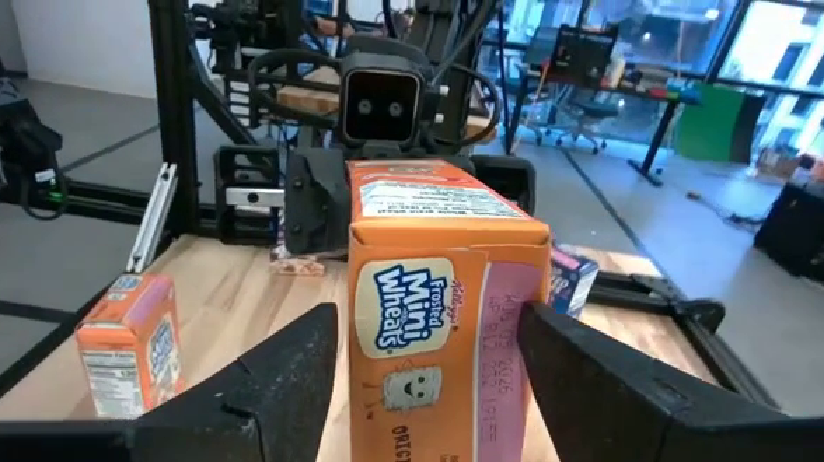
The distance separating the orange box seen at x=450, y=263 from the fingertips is 1.7 cm.
